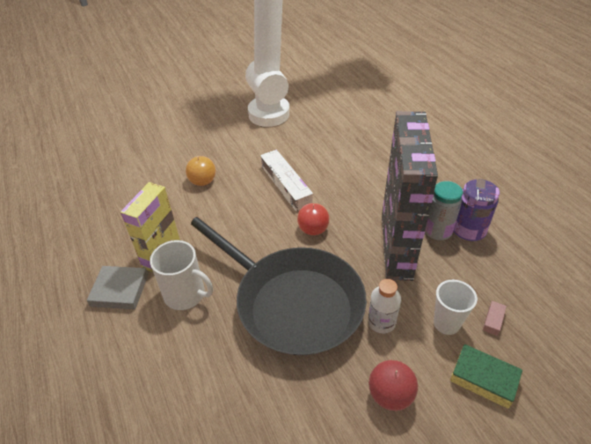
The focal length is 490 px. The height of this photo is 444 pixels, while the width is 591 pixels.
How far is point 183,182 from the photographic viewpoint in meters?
1.21

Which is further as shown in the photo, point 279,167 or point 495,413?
point 279,167

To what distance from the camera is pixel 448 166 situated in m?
1.23

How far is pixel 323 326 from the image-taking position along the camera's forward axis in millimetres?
915

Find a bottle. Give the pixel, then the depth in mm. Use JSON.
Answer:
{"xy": [384, 307], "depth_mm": 853}

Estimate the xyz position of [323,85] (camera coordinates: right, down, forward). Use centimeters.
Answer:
(8.4, -41.5, 151.1)

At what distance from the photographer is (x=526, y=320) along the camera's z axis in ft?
3.02

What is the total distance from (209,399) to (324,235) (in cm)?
42.2

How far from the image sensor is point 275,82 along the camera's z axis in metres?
1.29

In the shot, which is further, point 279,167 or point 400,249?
point 279,167

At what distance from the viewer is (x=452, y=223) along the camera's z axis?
1.02 metres

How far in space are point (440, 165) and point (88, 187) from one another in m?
0.87

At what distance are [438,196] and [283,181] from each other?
1.161 ft

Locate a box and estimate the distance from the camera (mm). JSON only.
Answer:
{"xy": [407, 194], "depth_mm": 825}

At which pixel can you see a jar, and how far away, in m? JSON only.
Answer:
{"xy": [477, 210], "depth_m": 0.988}

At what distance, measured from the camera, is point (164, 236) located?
100.0 centimetres

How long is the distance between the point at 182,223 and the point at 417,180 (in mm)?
556

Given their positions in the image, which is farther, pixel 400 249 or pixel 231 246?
pixel 231 246

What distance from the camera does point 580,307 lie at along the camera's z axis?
0.94 metres

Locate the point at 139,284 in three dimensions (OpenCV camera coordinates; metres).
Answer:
(-0.309, 0.123, 0.971)
